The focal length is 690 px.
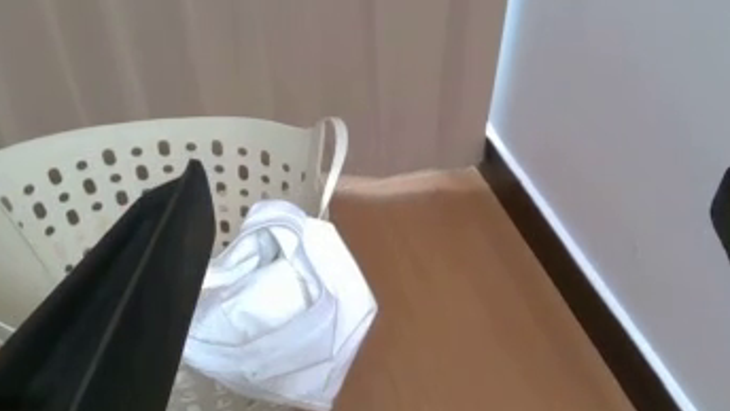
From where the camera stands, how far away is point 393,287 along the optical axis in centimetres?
110.3

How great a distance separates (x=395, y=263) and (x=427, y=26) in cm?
39.0

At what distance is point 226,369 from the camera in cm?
59.4

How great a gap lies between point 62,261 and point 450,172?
0.70 meters

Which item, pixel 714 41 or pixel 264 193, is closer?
pixel 714 41

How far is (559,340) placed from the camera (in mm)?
1015

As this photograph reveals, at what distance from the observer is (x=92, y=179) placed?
35.76 inches

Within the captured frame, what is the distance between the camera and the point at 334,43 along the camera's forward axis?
3.550 feet

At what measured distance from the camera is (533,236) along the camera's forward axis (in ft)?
3.81

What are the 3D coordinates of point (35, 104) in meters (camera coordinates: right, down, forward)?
(-0.468, -0.144, 1.020)

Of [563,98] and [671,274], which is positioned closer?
[671,274]

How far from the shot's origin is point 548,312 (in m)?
1.06

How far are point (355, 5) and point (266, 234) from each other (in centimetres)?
50.0

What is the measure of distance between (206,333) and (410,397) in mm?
414

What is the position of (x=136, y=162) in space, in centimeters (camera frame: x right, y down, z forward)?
(-29.4, -5.6, 92.1)

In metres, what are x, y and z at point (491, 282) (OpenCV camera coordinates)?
(0.210, 0.127, 1.112)

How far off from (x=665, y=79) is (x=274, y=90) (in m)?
0.59

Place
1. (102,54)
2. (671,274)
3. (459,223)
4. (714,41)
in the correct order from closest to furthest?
(714,41) < (671,274) < (102,54) < (459,223)

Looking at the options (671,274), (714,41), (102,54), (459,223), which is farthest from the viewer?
(459,223)

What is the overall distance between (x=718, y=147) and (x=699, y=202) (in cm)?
7.2

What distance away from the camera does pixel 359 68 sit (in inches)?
44.17

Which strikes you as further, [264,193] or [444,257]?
[444,257]

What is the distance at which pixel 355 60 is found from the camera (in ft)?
3.64
